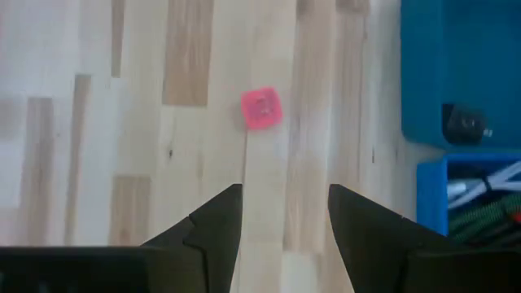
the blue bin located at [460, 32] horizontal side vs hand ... right
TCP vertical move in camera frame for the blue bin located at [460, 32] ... up
